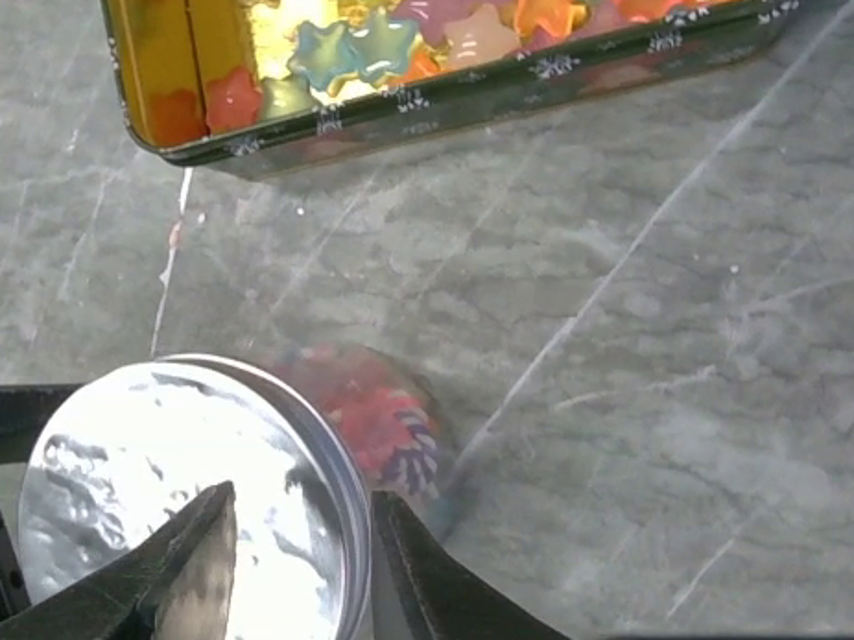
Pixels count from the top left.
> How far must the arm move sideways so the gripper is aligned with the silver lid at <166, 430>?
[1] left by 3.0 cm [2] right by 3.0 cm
1
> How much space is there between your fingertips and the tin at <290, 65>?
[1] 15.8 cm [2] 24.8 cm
1
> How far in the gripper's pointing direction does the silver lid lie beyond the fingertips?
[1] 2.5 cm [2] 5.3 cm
1
